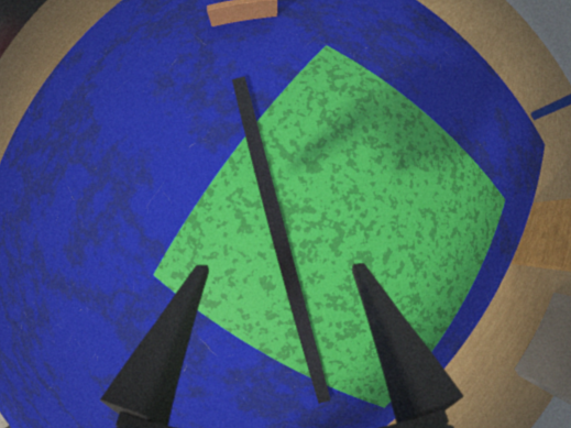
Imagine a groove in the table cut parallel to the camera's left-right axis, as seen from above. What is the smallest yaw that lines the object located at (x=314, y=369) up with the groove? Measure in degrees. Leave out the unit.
75
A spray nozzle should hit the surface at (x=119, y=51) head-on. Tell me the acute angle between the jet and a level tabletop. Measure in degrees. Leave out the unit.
90
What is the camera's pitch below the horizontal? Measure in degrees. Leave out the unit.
86
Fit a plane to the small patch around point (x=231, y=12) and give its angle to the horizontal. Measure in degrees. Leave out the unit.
90
